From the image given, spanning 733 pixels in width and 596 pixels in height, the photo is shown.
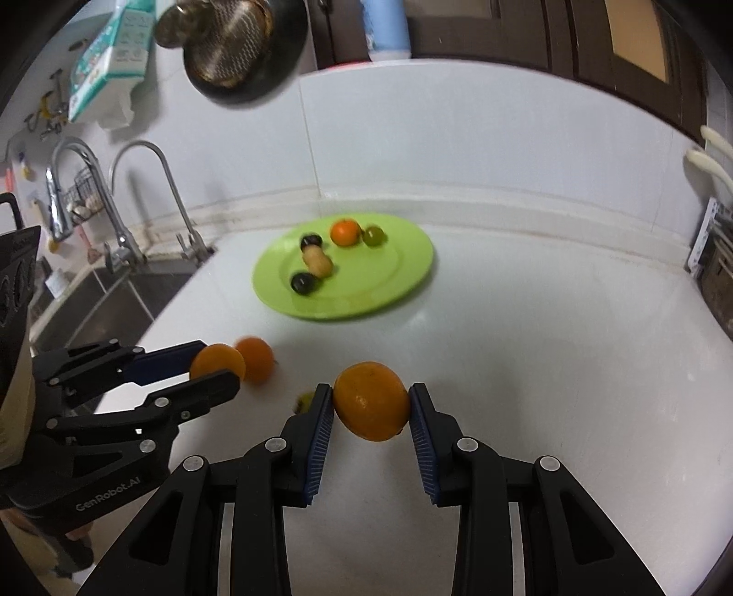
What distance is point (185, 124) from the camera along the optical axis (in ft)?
1.137

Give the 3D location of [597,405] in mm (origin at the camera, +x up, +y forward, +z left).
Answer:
(-76, 173, -192)

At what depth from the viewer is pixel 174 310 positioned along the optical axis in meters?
0.331

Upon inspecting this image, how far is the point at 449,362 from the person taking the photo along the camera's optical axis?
0.752ft

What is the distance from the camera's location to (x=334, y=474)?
0.561 ft

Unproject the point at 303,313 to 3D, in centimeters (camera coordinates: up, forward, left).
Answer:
(0.2, 26.7, 6.4)

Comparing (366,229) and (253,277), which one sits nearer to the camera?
(253,277)

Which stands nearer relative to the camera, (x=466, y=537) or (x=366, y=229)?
(x=466, y=537)

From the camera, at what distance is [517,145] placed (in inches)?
11.62

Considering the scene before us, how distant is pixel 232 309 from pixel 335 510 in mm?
254

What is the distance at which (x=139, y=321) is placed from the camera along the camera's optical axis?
34.2 centimetres

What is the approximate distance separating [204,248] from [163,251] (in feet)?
0.647

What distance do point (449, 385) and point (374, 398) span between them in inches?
5.00

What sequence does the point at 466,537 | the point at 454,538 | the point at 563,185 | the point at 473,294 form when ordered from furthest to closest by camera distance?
the point at 563,185 → the point at 473,294 → the point at 454,538 → the point at 466,537

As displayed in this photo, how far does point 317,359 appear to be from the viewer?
24.7cm

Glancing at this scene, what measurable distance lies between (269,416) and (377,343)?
114 millimetres

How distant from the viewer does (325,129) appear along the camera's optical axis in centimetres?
34.1

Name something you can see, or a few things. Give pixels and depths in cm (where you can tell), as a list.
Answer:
- faucet (174, 190): 34.9 cm
- small greenish fruit (304, 402)
